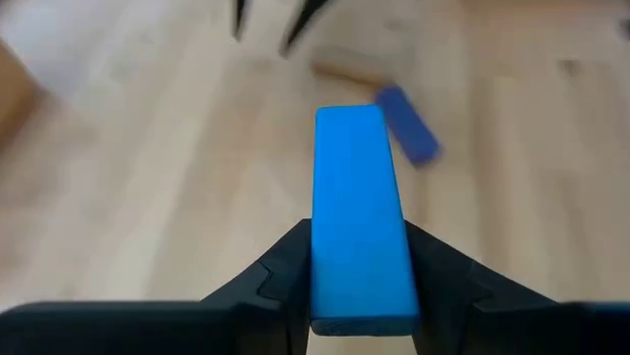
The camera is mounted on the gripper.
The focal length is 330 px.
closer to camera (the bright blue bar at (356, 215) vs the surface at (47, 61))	The bright blue bar at (356, 215).
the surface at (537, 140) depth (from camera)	28 centimeters.
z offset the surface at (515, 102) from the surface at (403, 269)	22 centimeters.
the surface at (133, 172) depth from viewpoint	28 centimeters.
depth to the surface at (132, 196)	27 centimeters.
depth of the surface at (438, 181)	26 centimeters.
